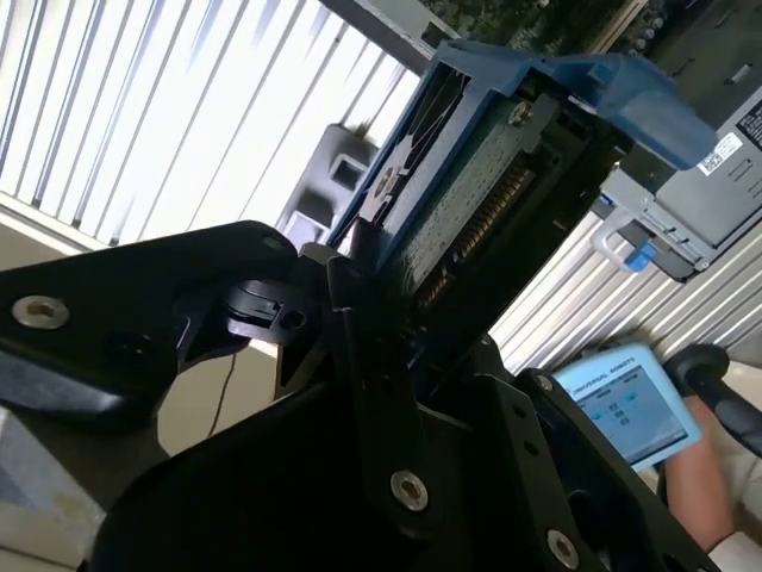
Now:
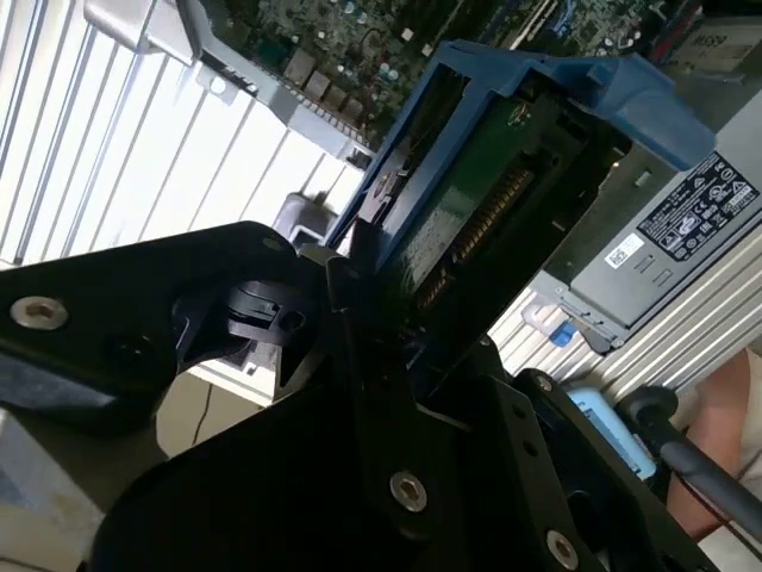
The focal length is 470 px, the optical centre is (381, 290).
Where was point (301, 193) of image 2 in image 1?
[342, 124]
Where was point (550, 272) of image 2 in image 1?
[634, 179]
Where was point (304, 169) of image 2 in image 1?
[345, 97]
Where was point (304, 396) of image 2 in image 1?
on the gripper
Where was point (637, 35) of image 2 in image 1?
out of view
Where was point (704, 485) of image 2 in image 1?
[759, 448]
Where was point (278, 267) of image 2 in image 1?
on the gripper
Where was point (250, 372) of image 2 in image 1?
hidden
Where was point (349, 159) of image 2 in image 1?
[424, 37]
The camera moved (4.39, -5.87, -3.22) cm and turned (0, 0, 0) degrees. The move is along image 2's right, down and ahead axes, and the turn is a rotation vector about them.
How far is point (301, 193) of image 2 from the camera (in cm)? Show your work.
Same point in image 1: (342, 124)
Lens distortion: small
Corrected for the turn = (342, 124) rotated by (0, 0, 0) degrees = (342, 124)
Disparity in y = 124 - 193 = -69 px
Pixels from centre = 124 - 290 = -166 px
Depth = (focal length · move down - pixels from centre · move ahead) / disparity = (470 · (-5.87) - (-166) · (-3.22)) / (-69) = (-2758.9 - 534.52) / (-69) = -3293.42 / (-69) = 47.7 cm
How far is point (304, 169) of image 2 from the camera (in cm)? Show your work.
Same point in image 1: (345, 97)
Lens distortion: small
Corrected for the turn = (345, 97) rotated by (0, 0, 0) degrees = (345, 97)
Disparity in y = 97 - 169 = -72 px
Pixels from centre = 97 - 290 = -193 px
Depth = (focal length · move down - pixels from centre · move ahead) / disparity = (470 · (-5.87) - (-193) · (-3.22)) / (-72) = (-2758.9 - 621.46) / (-72) = -3380.36 / (-72) = 46.9 cm
